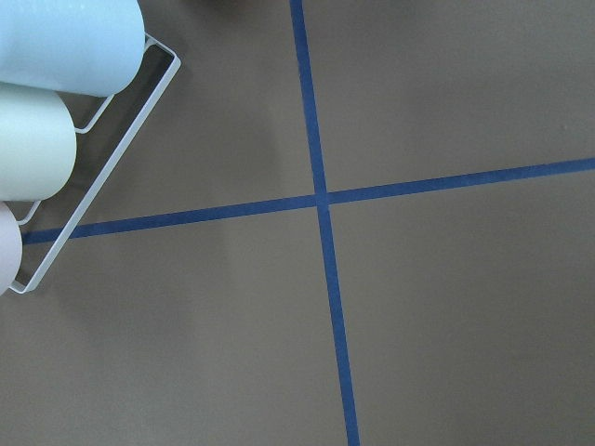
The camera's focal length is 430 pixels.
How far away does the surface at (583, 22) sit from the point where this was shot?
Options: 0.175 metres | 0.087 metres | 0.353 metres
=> 0.353 metres
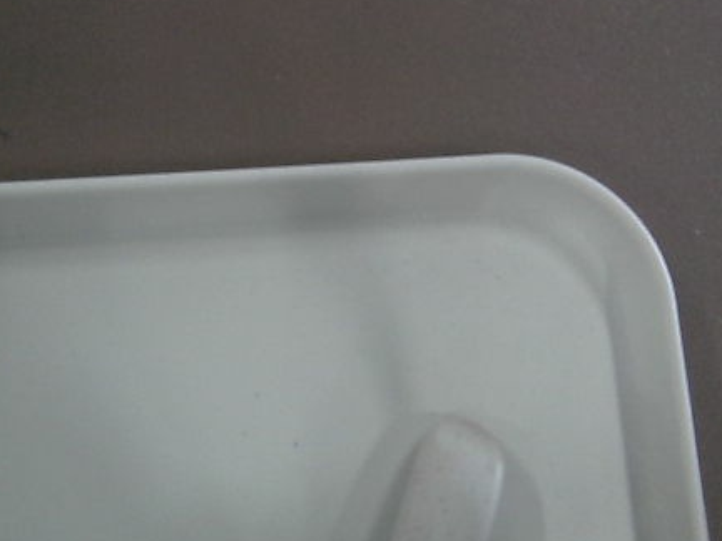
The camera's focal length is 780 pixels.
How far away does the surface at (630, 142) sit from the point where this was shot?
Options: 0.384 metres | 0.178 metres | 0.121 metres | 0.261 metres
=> 0.178 metres
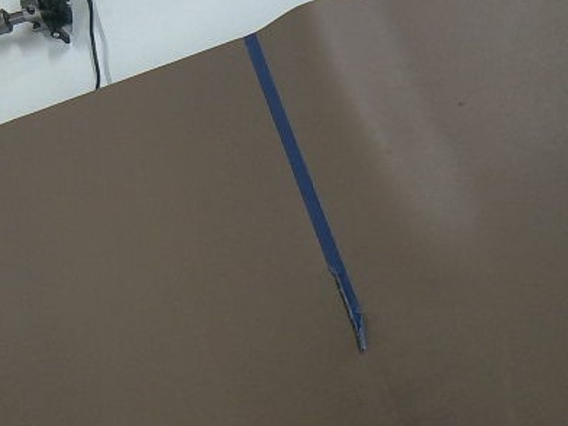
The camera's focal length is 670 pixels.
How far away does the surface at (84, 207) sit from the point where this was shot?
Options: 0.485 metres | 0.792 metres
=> 0.485 metres
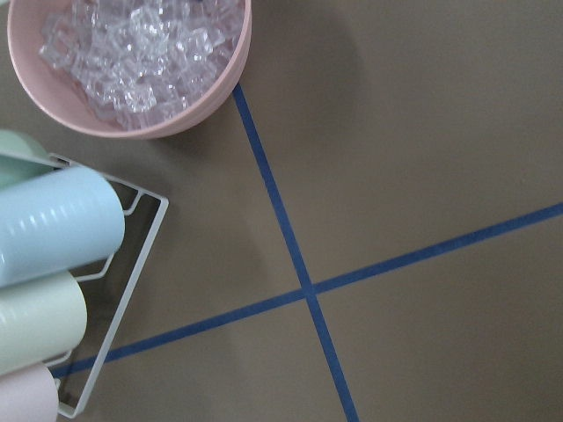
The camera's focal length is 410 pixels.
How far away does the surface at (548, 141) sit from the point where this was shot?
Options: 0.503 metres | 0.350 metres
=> 0.350 metres
